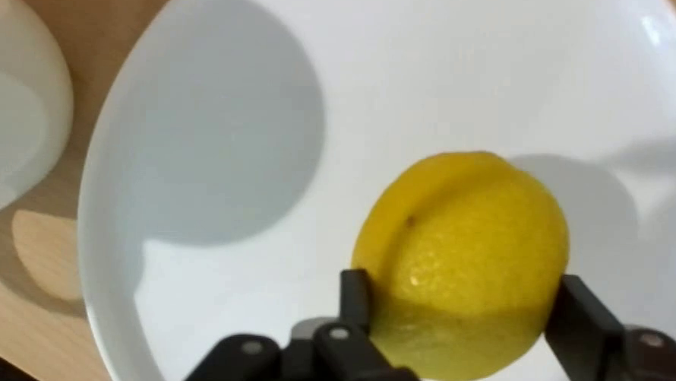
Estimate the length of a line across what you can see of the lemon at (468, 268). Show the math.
Physical size ≈ 5.9 cm
Edge pixels: (360, 230), (554, 300)
Size in the image = √((554 - 360)² + (300 - 230)²) = 206 px
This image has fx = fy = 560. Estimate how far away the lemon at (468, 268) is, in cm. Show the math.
Distance from the camera = focal length × physical size / size in the image = 560 × 5.9 / 206 = 16.0 cm
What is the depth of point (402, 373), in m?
0.102
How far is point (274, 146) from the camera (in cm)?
21.5
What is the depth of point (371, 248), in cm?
16.0
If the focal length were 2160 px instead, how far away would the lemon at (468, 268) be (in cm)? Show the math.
Distance from the camera = focal length × physical size / size in the image = 2160 × 5.9 / 206 = 61.9 cm
